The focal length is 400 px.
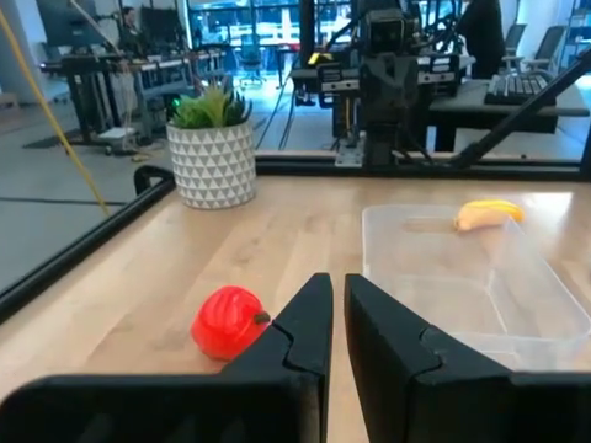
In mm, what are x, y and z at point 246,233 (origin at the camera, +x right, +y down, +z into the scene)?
(-64, 16, 531)

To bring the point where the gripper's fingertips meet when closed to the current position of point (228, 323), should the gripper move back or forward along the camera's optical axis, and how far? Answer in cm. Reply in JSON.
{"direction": "forward", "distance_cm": 18.8}

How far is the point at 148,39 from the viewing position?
3794mm

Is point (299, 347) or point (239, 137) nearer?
point (299, 347)

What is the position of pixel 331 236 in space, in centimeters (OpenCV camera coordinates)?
(4.7, 2.0, 51.4)

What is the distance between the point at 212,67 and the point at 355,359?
454.6 cm

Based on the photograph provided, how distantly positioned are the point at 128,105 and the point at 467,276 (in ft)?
12.93

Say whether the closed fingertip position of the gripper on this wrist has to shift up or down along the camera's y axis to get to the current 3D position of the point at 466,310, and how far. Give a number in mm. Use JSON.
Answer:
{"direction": "down", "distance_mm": 63}

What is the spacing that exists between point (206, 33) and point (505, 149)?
3986mm

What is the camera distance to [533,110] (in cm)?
61.8

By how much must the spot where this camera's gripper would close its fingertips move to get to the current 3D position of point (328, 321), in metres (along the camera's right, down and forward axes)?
(-0.006, -0.001, -0.032)

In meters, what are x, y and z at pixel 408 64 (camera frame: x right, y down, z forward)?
(0.138, -0.192, 0.484)

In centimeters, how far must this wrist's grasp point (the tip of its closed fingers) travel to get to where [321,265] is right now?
34.4

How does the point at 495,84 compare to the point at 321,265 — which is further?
the point at 495,84

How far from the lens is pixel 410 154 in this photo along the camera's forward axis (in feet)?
2.43

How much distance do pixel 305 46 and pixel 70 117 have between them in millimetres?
4011

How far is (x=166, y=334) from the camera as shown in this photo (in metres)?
0.36

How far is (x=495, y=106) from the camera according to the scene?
3.021 ft

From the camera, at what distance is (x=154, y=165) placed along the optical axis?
0.69 metres

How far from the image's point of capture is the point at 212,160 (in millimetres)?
573

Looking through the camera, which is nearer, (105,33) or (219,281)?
(219,281)

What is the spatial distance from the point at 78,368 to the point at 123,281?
127 mm

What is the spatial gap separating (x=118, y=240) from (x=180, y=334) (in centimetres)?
22.8

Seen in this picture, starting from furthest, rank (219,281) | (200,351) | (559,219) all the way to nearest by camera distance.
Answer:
(559,219) > (219,281) > (200,351)

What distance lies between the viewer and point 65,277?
450 millimetres

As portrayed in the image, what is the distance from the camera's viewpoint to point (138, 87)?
3706 millimetres

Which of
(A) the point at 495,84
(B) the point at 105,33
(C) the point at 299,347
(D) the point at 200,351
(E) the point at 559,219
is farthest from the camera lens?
(B) the point at 105,33
